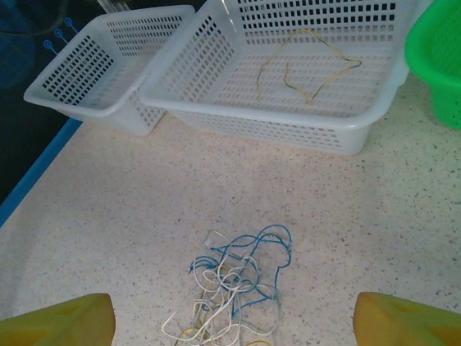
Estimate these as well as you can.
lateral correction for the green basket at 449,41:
right
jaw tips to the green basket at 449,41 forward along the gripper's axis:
30.4 centimetres
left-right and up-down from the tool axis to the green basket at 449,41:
right: 23.0 centimetres, up: 6.5 centimetres
